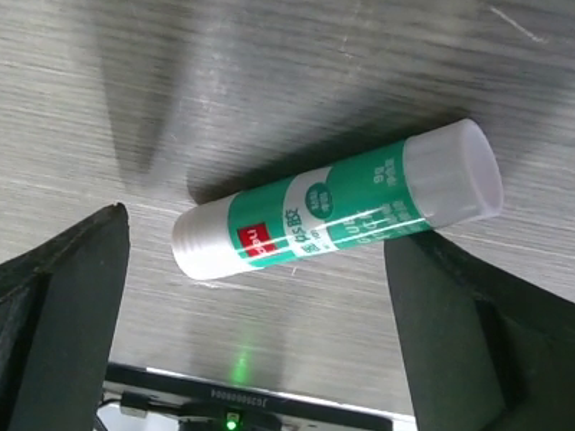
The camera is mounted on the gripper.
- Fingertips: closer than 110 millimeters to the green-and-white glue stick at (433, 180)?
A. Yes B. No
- A.
